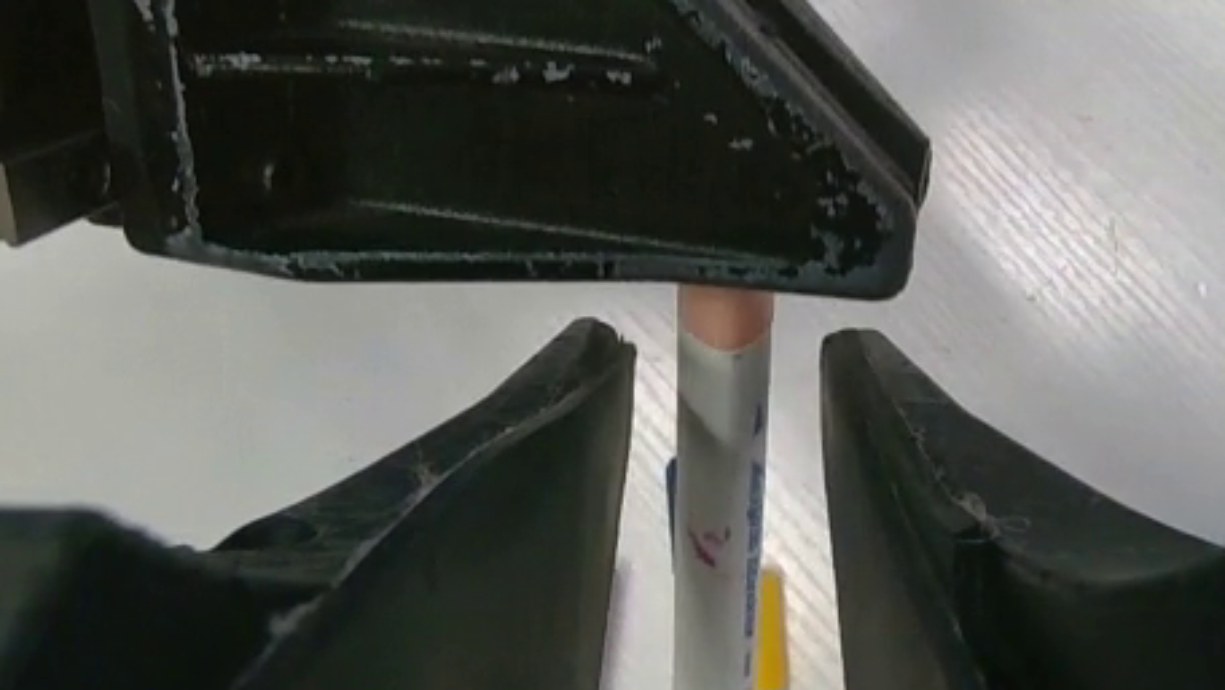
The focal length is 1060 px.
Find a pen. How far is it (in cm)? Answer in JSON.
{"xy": [718, 575], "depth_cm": 14.7}
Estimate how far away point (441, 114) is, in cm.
11.6
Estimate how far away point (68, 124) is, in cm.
11.0
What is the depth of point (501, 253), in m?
0.118
